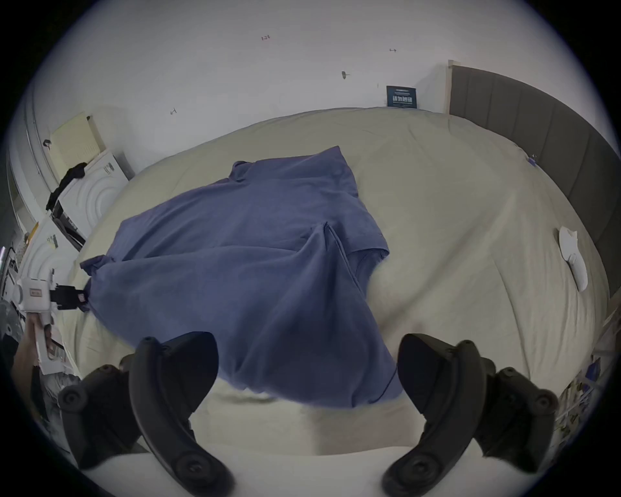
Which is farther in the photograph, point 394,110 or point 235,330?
point 394,110

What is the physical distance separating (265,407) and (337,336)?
8.8 centimetres

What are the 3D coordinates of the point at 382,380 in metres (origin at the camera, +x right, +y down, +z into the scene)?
(0.056, 0.101, 0.111)

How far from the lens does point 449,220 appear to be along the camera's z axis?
198 millimetres

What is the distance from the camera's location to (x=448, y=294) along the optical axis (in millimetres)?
145

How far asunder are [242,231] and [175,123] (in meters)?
1.159

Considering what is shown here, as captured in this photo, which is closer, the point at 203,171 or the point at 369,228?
the point at 369,228

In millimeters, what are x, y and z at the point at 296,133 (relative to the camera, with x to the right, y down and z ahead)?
(-42, -344, 480)

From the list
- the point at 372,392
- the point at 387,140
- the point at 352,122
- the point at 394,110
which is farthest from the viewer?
the point at 394,110

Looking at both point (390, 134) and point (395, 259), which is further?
point (390, 134)

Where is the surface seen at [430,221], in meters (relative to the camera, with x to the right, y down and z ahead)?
(0.154, -0.035, 0.201)

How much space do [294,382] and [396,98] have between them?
117.2cm

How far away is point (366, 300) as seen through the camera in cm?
16.0

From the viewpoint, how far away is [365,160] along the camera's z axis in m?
0.312

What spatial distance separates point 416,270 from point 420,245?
0.115 feet

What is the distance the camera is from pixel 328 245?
0.180m

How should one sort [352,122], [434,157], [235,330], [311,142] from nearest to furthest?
[235,330], [434,157], [311,142], [352,122]

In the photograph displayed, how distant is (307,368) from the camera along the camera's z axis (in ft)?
0.406

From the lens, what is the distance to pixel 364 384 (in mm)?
113

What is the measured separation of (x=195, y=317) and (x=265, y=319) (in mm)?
104

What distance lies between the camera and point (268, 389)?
11.6 centimetres

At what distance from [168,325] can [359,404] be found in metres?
0.254

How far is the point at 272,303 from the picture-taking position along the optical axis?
0.172 metres
